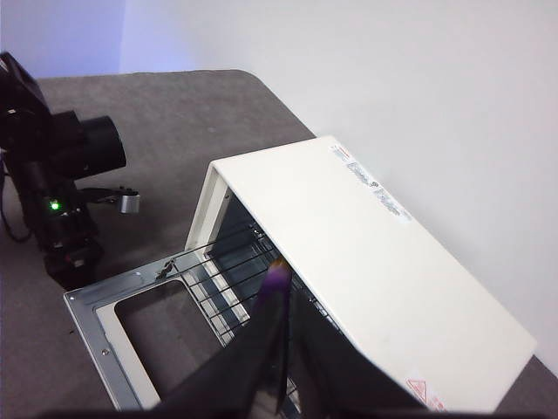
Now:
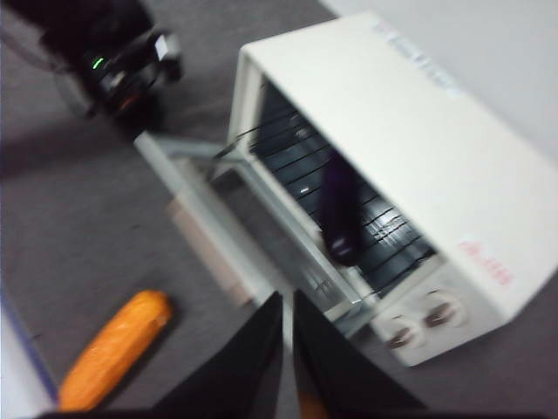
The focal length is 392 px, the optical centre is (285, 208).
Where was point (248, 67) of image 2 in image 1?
[214, 179]
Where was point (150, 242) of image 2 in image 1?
[85, 346]
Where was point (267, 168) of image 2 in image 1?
[222, 272]
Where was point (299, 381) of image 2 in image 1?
on the gripper
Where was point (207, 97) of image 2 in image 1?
[170, 191]
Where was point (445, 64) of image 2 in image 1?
[395, 181]
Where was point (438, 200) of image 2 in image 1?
[388, 331]
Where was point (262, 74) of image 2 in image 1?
[228, 186]
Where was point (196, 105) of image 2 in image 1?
[157, 198]
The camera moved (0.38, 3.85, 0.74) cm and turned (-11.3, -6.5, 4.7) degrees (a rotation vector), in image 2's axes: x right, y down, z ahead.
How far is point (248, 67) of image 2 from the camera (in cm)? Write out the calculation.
In image 1: (214, 179)
Lens distortion: small
With the camera's turn undone = (214, 179) rotated by (11.3, 6.5, -4.7) degrees = (252, 104)
Disparity in y = 104 - 67 = 37 px
Pixels from centre = 104 - 208 = -104 px
Depth = (focal length * move down - pixels from centre * move ahead) / disparity = (392 * 3.85 - (-104) * 0.74) / 37 = (1509.2 - (-76.96)) / 37 = 1586.16 / 37 = 42.9 cm
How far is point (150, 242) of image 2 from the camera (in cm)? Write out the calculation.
In image 1: (85, 346)
Lens distortion: small
With the camera's turn undone = (85, 346) rotated by (11.3, 6.5, -4.7) degrees = (154, 272)
Disparity in y = 272 - 242 = 30 px
Pixels from centre = 272 - 208 = 64 px
Depth = (focal length * move down - pixels from centre * move ahead) / disparity = (392 * 3.85 - 64 * 0.74) / 30 = (1509.2 - 47.36) / 30 = 1461.84 / 30 = 48.7 cm
